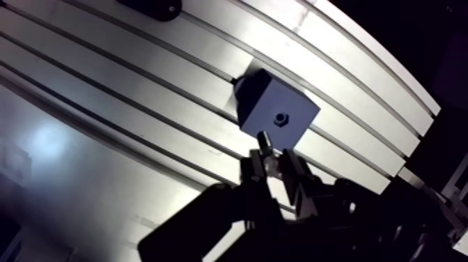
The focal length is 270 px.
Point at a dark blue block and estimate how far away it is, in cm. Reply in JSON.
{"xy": [276, 111], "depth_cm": 31.6}
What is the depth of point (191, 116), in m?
0.393
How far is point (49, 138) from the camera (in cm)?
38.7
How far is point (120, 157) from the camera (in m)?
0.403
